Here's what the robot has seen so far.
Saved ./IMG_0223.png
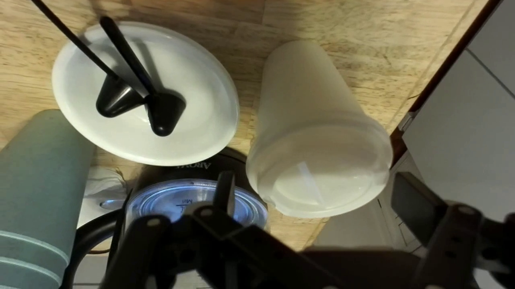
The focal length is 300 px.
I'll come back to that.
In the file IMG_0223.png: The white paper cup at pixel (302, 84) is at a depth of 0.179 meters.
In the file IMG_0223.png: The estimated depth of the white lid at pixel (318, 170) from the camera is 0.146 meters.
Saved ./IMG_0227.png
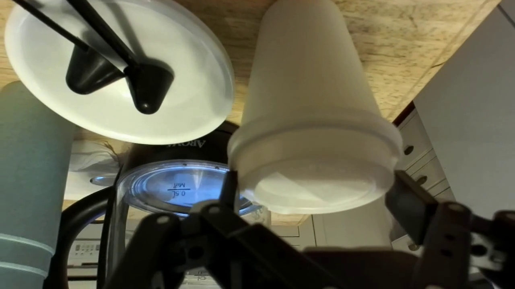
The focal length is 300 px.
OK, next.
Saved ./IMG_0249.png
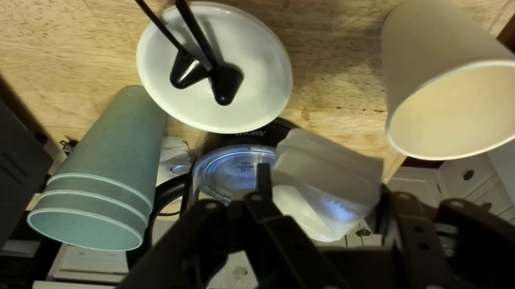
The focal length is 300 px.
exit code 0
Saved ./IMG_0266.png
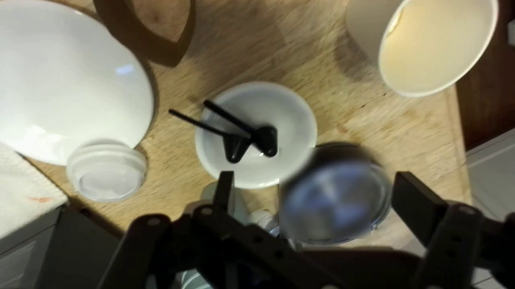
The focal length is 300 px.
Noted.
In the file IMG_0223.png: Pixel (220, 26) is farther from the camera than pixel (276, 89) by 0.041 meters.
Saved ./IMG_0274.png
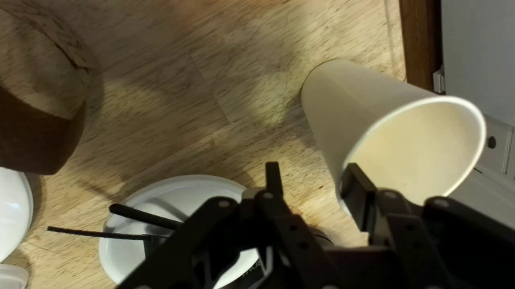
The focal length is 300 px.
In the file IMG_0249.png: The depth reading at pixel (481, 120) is 0.209 meters.
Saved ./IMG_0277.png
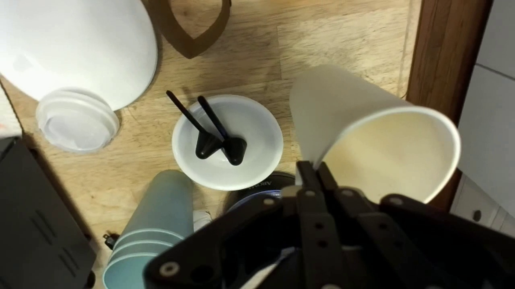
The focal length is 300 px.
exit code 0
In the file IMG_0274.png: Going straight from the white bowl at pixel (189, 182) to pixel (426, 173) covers 0.172 meters.
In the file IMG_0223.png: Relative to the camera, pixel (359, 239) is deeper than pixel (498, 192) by 0.598 meters.
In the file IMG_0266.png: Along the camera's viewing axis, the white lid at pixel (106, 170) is 0.331 meters out.
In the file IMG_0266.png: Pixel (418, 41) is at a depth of 0.276 meters.
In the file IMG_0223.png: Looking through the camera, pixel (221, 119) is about 0.269 meters away.
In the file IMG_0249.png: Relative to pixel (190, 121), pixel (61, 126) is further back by 0.085 meters.
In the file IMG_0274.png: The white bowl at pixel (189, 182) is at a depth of 0.223 meters.
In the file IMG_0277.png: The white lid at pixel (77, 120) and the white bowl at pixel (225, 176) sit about 0.189 meters from each other.
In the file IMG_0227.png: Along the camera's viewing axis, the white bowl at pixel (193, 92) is 0.247 meters out.
